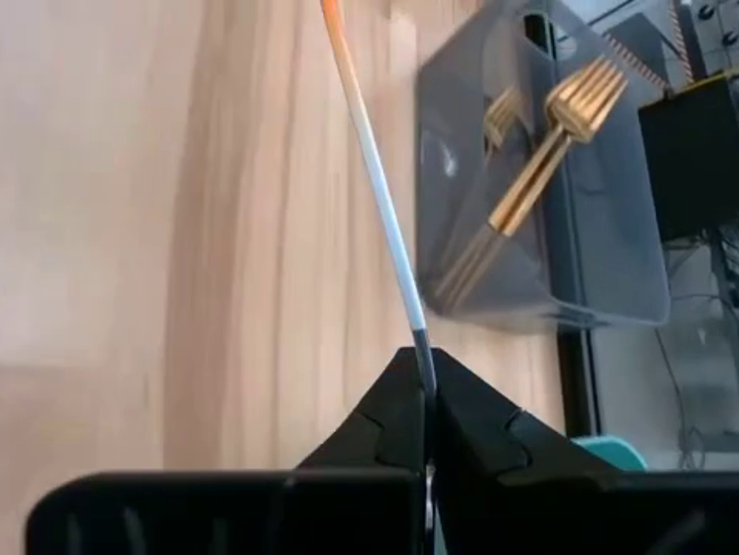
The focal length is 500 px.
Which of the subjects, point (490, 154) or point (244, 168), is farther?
point (490, 154)

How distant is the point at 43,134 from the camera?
0.189 meters

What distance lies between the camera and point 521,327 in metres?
0.314

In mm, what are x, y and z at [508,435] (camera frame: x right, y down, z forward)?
(19, 21, 67)

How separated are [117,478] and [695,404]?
2929 mm

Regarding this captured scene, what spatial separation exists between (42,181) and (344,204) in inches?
5.37

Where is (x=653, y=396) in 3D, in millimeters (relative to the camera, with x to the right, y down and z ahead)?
(1263, 530, 2174)

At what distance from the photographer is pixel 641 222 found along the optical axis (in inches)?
12.88

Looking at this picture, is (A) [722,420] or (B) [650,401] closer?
(B) [650,401]

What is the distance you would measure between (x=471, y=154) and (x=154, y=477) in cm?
26.1

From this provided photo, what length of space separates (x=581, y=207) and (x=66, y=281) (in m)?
0.335

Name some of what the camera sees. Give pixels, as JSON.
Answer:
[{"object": "orange-handled utensil", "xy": [373, 170]}]

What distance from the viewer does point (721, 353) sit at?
259.5 cm

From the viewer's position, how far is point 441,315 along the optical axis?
0.960 feet

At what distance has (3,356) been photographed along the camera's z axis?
0.547 ft

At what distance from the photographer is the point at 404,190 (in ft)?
0.987

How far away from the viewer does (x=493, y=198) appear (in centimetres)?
33.3

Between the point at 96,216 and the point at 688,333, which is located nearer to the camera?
the point at 96,216
